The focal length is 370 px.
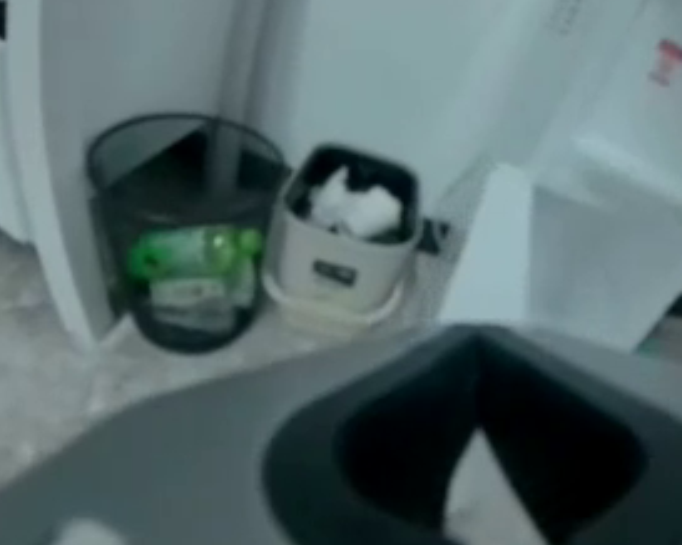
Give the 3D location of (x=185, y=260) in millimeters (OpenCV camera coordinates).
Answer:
(-208, -9, 533)

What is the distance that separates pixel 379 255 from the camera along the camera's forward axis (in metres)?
0.50

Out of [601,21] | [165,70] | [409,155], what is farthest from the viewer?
[409,155]

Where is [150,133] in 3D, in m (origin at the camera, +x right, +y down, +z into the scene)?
(-0.287, -0.181, 0.534)

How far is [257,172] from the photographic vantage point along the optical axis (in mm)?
785

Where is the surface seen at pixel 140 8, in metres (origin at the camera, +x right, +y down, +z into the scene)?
(-0.263, -0.282, 0.379)

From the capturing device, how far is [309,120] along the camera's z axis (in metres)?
0.70

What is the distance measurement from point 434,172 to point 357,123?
0.580 ft

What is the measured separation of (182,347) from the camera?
1.928ft

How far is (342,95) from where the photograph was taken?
25.35 inches

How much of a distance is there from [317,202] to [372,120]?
197 millimetres

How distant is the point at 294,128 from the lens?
718 millimetres

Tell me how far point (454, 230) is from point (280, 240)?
1.253 ft

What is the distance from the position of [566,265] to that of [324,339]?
380 millimetres

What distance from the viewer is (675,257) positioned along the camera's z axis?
342 millimetres

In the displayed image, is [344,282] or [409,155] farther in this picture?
[409,155]

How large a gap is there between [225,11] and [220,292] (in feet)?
1.42

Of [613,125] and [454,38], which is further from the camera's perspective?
[454,38]

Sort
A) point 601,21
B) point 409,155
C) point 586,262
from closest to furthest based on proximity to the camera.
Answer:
point 601,21 < point 586,262 < point 409,155

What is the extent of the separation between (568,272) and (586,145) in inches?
6.65

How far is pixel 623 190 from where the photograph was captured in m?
0.28

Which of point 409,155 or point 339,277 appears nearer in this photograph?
point 339,277

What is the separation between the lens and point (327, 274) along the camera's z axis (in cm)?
52.9
